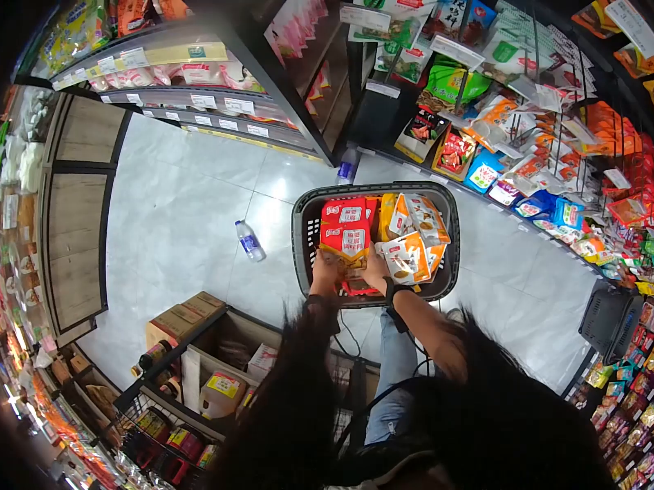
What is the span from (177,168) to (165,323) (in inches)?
34.44

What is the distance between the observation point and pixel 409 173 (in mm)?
1033

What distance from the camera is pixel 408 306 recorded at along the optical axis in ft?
1.37

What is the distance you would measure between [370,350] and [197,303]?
955 millimetres

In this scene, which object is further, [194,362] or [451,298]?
[451,298]

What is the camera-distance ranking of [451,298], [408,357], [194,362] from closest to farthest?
[408,357] < [194,362] < [451,298]

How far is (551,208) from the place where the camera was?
77.9 cm

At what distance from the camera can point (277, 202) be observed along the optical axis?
1.21m

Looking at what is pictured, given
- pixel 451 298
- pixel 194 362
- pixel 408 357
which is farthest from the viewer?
pixel 451 298

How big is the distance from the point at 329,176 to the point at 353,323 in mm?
798

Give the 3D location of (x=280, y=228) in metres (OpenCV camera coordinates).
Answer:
(-0.229, -0.081, 1.226)

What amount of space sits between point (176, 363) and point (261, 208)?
0.84 m

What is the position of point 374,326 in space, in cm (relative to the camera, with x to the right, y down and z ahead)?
(25.1, 44.0, 128.4)

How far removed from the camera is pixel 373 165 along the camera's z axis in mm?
1116

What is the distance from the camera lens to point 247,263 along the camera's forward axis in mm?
1254

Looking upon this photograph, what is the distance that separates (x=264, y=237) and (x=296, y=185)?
30.5 centimetres

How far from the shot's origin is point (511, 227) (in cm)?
103.8

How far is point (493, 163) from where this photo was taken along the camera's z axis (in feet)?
2.66

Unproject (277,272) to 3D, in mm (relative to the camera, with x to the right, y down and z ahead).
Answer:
(-244, 133, 1222)

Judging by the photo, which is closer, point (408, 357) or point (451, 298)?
point (408, 357)

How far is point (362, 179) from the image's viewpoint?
47.72 inches

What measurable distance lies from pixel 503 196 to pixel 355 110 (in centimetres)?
76.5
